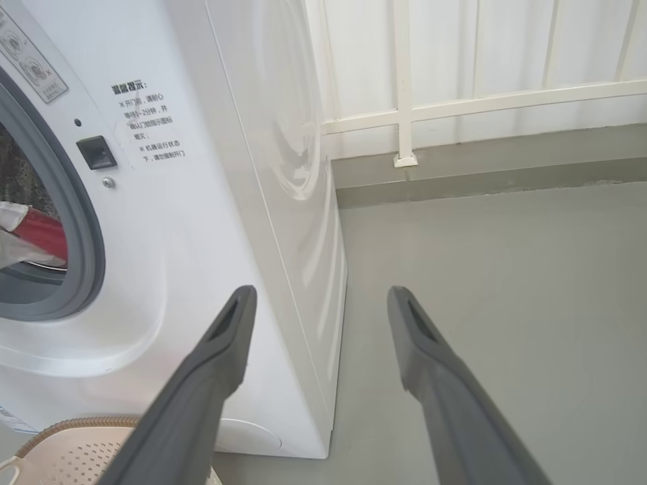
The distance from the camera to the white railing at column 486, row 94 is 43.7 inches.
The distance from the camera to pixel column 504, row 76 is 42.4 inches.
The distance from the camera to pixel column 149, row 79 is 7.7 inches.
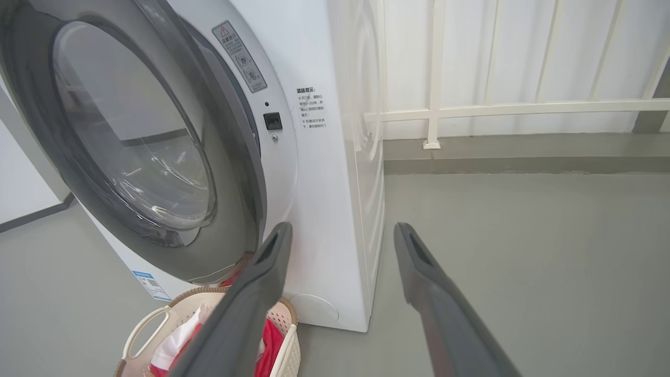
The distance from the camera to the latch socket at column 272, row 121 is 14.0 inches.
The distance from the camera to pixel column 51, row 243 is 46.0 inches.
The distance from the camera to pixel column 523, row 83 is 42.1 inches.
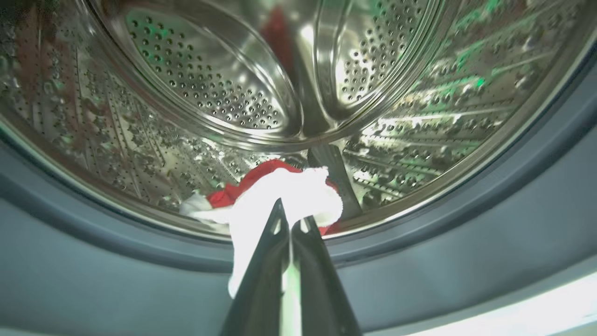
The distance from the camera to pixel column 400, row 230 is 7.4 inches.
The distance from the camera to pixel column 548, row 223 is 5.0 inches.
